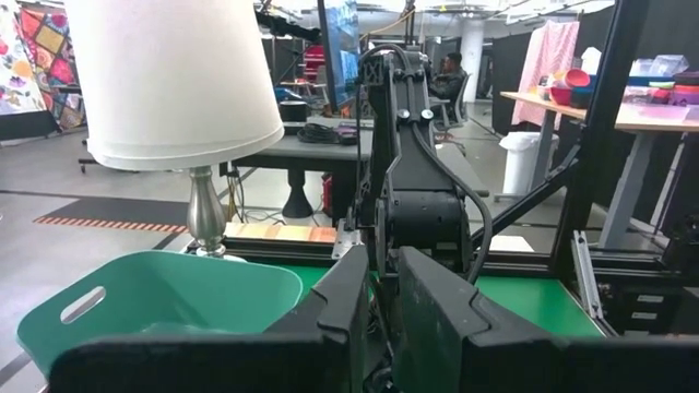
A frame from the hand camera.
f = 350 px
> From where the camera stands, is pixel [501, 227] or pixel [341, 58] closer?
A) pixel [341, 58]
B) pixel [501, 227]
B
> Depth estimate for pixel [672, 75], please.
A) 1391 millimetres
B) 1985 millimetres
B
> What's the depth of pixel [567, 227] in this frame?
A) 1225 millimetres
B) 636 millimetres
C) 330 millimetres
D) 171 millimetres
B
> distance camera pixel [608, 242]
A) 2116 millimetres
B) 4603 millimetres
A
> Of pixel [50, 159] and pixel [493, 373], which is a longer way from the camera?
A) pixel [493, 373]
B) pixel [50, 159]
B
